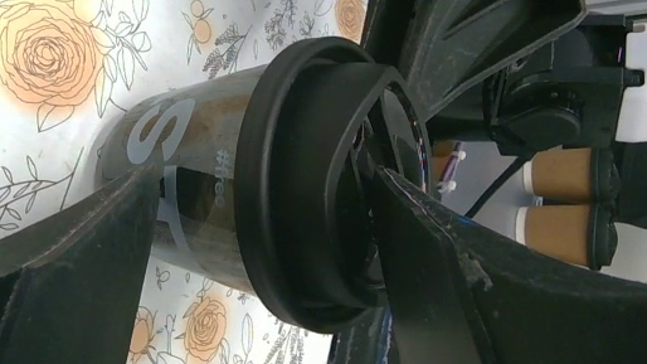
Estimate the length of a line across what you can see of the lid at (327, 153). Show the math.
True size ≈ 8.3 cm
Edges: (283, 319), (357, 45)
Apparent size = √((357 - 283)² + (319 - 45)²) = 284 px
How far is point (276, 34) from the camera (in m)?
0.280
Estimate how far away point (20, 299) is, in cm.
6.8
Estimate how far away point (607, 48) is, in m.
0.316
